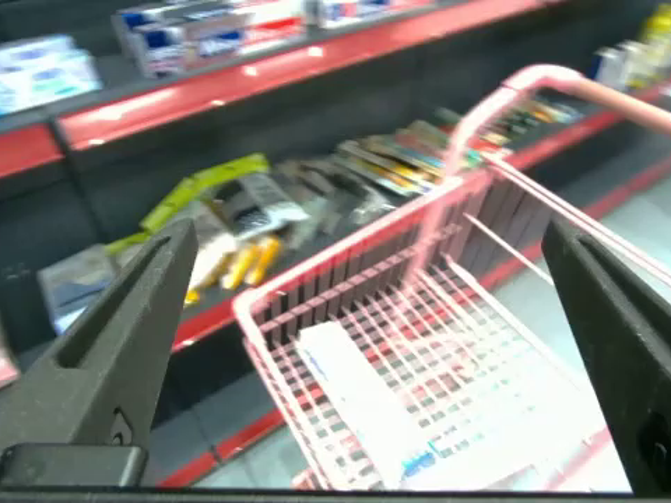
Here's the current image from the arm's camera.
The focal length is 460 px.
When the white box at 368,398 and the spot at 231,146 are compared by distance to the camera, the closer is the white box at 368,398.
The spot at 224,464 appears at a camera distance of 1.135 meters.
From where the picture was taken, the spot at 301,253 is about 0.924 meters away.
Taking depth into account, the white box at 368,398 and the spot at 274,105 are 0.698 meters apart.
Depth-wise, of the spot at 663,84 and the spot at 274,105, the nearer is the spot at 274,105.
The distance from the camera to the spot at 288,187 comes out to 0.999 meters.
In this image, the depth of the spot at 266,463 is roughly 1.153 meters.
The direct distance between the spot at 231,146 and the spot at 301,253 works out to 0.300 meters.
